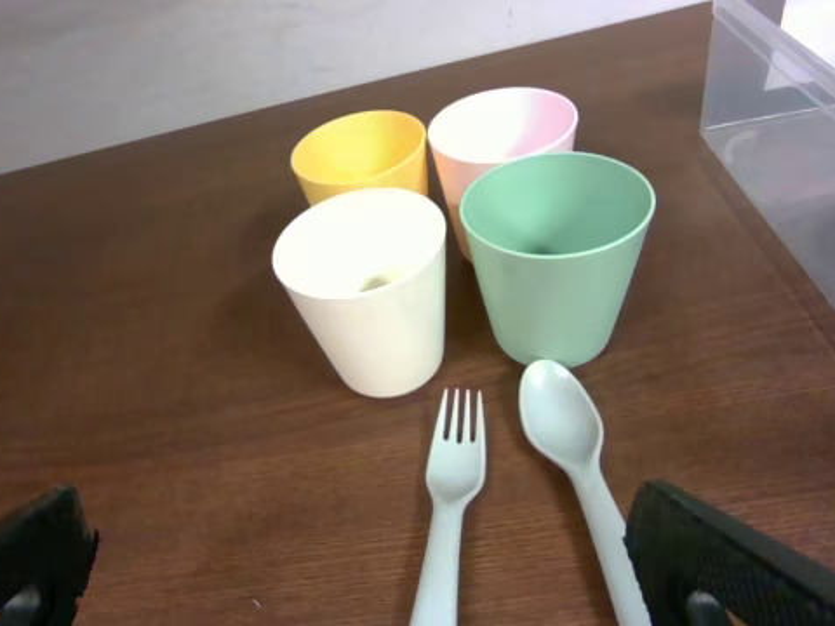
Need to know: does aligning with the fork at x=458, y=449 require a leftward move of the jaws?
No.

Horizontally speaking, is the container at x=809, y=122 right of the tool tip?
Yes.

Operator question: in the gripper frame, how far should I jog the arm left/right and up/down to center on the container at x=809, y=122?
Right: 203 mm; up: 39 mm.

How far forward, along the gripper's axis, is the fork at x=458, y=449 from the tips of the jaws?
131 mm.

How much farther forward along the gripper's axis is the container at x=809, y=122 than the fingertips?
199 mm.

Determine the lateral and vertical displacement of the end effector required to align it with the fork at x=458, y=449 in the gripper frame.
Right: 42 mm; down: 94 mm.

